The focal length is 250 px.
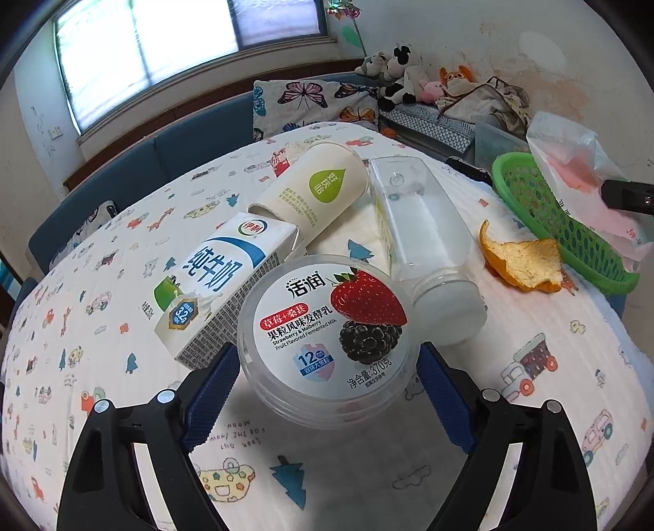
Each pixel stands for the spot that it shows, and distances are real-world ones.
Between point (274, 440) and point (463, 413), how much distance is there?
0.321 feet

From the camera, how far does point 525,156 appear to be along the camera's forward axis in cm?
26.8

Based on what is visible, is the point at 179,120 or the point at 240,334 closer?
the point at 240,334

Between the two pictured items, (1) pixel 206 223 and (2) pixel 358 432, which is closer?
(2) pixel 358 432

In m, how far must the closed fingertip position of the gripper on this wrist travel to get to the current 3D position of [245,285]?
0.05

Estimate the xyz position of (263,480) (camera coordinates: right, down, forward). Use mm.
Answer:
(-33, 107, 98)

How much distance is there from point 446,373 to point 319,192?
0.460 feet

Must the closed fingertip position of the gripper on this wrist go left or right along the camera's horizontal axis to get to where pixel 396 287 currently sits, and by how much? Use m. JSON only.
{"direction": "right", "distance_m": 0.037}

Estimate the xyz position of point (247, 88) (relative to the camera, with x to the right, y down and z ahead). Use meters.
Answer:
(-0.431, -1.034, 1.034)

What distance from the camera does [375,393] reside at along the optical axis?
0.311ft

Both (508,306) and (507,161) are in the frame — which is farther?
(507,161)

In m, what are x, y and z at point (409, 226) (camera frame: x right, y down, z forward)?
(0.071, -0.044, 0.204)

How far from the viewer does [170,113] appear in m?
0.94

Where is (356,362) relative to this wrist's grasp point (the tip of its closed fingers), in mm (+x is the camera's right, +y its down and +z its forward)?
(13, 1, -29)

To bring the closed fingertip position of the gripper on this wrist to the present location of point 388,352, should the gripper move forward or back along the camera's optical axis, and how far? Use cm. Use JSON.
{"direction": "back", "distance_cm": 2.6}

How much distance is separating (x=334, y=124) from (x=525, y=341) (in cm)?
46.6

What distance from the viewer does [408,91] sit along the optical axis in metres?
0.88

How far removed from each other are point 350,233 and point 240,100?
1.08 m

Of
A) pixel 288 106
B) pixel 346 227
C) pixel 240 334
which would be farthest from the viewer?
pixel 288 106

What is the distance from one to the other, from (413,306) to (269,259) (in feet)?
0.27

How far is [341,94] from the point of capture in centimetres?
91.6

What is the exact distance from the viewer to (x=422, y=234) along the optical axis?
0.644 ft

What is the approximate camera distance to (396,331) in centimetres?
11.1

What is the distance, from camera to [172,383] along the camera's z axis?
139 millimetres

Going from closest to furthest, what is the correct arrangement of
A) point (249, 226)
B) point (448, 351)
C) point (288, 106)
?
point (448, 351) < point (249, 226) < point (288, 106)

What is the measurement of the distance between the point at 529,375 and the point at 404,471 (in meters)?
0.10

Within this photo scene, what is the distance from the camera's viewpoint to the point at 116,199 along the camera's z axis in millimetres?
852
